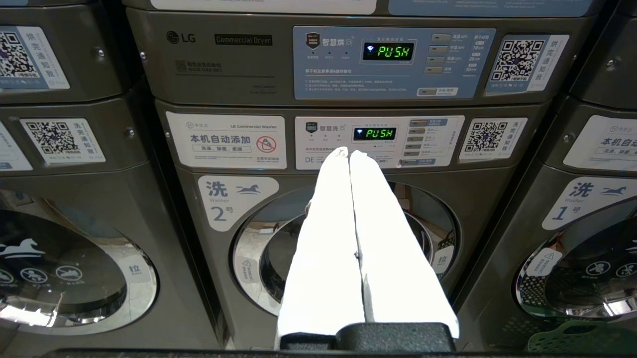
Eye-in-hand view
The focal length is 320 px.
Seen from the camera, the green laundry basket @ 582,340 lies at a depth of 38.1 inches.
Between the spot at pixel 308,32 and the spot at pixel 110,236, the one lying at greater depth is the spot at pixel 110,236.
In this image, the depth of the spot at pixel 40,54 is roughly 17.7 inches.
The camera sees the spot at pixel 261,81 at a depth of 18.8 inches.
The z-distance from the camera to the spot at pixel 163,69 is 18.3 inches.
Looking through the camera, the spot at pixel 66,68 is about 18.4 inches away.
Taking depth into account, the spot at pixel 308,32 and the green laundry basket @ 582,340 are 46.1 inches apart.
The estimated depth of the spot at pixel 422,40 from the camera is 17.7 inches.
